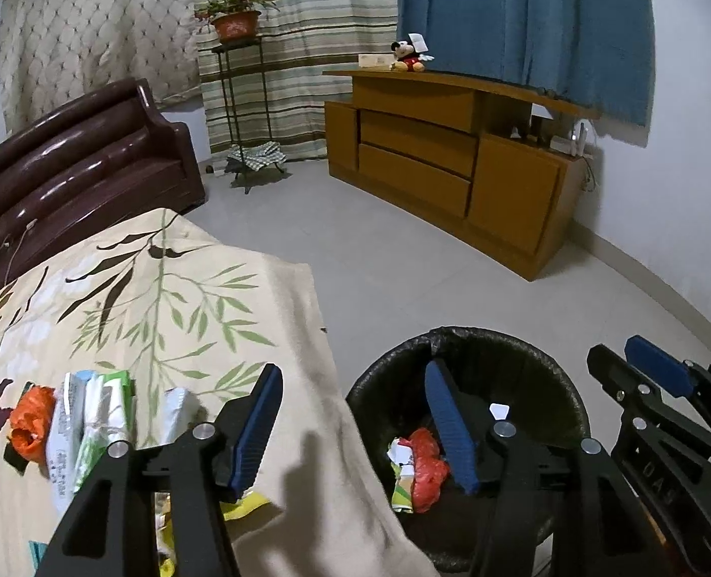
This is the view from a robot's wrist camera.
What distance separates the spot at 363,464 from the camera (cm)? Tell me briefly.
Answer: The spot at 363,464 is at a depth of 16.2 centimetres.
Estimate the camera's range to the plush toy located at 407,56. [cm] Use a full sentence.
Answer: From the lens, the plush toy located at 407,56 is about 115.2 centimetres away.
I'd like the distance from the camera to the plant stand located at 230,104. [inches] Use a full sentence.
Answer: The plant stand located at 230,104 lies at roughly 64.9 inches from the camera.
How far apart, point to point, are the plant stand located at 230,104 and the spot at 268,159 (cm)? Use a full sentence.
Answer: The plant stand located at 230,104 and the spot at 268,159 sit about 49.7 centimetres from each other.
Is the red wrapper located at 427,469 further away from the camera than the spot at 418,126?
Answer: No.
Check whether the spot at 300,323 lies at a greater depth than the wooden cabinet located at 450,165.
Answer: No.
